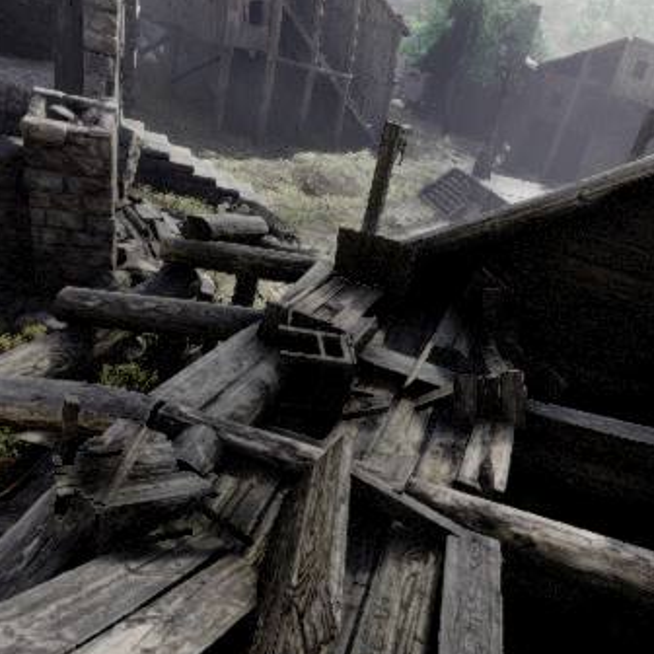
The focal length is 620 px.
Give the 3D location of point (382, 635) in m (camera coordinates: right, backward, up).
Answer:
(0.32, -3.42, -1.79)

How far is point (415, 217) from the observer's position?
87.3 feet

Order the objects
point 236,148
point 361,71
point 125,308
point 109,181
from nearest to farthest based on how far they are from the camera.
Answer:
point 125,308 → point 109,181 → point 236,148 → point 361,71

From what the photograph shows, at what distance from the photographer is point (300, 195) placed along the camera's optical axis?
27.5 m

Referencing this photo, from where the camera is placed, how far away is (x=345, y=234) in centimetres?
790

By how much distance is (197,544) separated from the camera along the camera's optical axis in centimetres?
378

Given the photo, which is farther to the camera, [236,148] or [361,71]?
[361,71]

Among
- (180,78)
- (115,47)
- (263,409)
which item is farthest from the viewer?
(180,78)

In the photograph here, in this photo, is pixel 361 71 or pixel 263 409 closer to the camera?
pixel 263 409

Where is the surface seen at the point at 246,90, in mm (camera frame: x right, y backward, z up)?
(-3751, -33993, 11729)

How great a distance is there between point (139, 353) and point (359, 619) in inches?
372

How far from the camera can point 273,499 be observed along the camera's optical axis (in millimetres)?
4349

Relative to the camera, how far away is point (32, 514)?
12.4 feet

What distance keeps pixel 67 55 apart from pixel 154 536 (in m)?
20.9

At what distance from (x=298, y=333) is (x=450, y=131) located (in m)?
51.7

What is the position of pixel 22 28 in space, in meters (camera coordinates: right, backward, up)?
(-11.57, -28.01, 11.46)

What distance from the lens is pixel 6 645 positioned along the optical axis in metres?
2.41

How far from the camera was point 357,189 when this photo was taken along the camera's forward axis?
28.4 m

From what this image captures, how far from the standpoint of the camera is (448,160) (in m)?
40.5

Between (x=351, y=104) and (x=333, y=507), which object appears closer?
(x=333, y=507)

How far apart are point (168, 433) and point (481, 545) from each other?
242 centimetres

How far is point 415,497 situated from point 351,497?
48cm

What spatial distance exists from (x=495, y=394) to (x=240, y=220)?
5917mm
